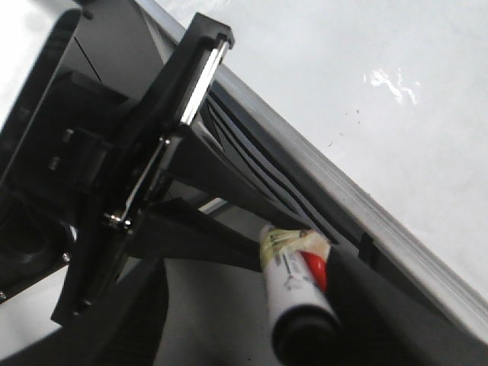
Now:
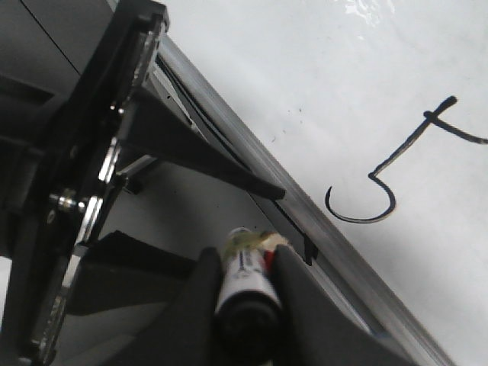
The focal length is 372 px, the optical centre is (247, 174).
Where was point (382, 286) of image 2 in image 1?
[455, 278]
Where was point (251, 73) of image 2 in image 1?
[308, 88]
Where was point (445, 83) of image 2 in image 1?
out of view
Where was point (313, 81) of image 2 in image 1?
[370, 83]
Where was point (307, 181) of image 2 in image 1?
[367, 179]
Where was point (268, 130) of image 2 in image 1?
[325, 137]
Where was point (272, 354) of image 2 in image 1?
on the gripper
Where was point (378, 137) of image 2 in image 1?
[439, 124]
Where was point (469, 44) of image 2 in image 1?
out of view
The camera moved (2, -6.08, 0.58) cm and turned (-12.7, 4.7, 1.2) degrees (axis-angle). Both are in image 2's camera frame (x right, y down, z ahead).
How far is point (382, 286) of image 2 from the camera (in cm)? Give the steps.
In image 1: (455, 278)
Lens distortion: small
With the camera's turn undone = (455, 278) rotated by (12.7, -4.7, -1.2) degrees = (412, 187)
Disparity in y = 187 - 286 = -99 px
Pixels from centre = 187 - 174 = 13 px
Depth = (focal length × move down - pixels from centre × move ahead) / disparity = (372 × (-6.08) - 13 × 0.58) / (-99) = (-2261.76 - 7.54) / (-99) = -2269.3 / (-99) = 22.9 cm
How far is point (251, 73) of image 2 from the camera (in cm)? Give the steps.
In image 1: (308, 88)
Lens distortion: small
With the camera's turn undone = (308, 88) rotated by (12.7, -4.7, -1.2) degrees = (278, -5)
Disparity in y = -5 - 73 = -78 px
Pixels from centre = -5 - 174 = -179 px
Depth = (focal length × move down - pixels from centre × move ahead) / disparity = (372 × (-6.08) - (-179) × 0.58) / (-78) = (-2261.76 - (-103.82)) / (-78) = -2157.94 / (-78) = 27.7 cm
